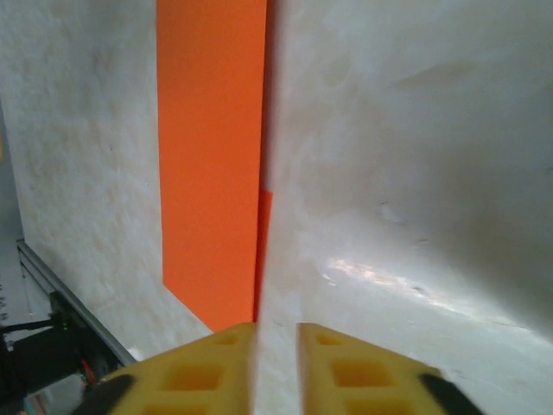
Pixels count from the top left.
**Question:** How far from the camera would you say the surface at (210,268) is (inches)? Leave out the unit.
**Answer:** 8.0

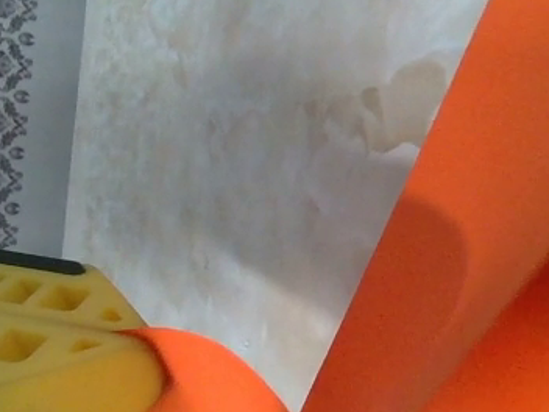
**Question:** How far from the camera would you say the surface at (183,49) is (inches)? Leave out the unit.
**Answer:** 14.1

